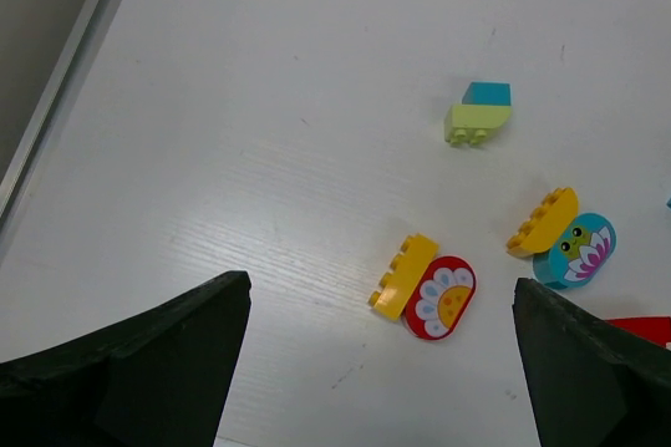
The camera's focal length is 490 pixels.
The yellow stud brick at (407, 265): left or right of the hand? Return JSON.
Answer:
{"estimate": "right"}
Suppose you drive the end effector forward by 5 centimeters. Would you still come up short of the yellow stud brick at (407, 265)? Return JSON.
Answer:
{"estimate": true}
